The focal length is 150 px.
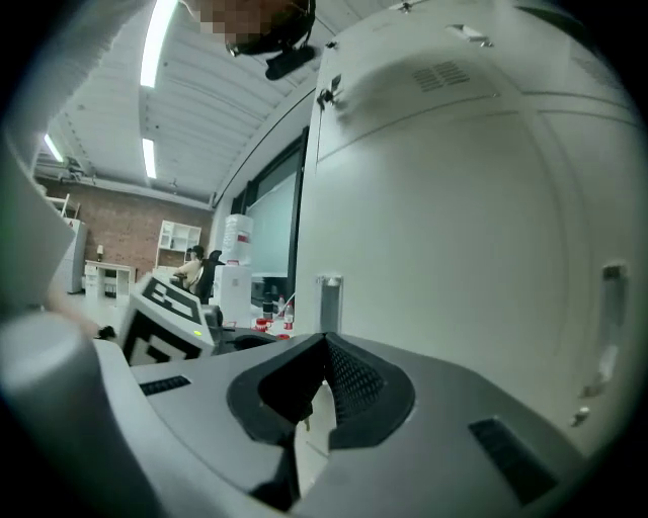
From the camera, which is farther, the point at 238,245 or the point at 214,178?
the point at 214,178

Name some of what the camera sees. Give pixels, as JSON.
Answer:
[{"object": "white door", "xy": [457, 223]}, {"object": "handle", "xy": [329, 300]}]

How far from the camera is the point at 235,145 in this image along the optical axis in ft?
6.759

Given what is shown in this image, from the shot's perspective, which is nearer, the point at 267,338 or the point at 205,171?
the point at 267,338

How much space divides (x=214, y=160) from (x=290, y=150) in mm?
1727

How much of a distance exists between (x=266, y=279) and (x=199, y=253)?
44.93 inches

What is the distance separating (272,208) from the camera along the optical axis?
6.589ft

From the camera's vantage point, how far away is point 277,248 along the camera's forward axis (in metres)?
1.797

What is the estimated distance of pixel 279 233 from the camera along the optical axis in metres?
1.804

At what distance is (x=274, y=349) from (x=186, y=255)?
4.619 metres

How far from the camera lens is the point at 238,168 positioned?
236.2 cm

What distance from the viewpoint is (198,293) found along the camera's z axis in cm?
181.4

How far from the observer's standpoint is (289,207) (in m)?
1.731

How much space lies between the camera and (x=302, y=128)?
1637mm

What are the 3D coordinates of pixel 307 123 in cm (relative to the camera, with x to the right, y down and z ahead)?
(-20.7, -167.5, 155.5)

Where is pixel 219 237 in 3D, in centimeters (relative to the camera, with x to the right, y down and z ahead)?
(-240.3, -46.9, 311.4)

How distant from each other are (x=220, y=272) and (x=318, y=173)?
129.4cm

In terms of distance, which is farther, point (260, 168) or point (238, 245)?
point (260, 168)
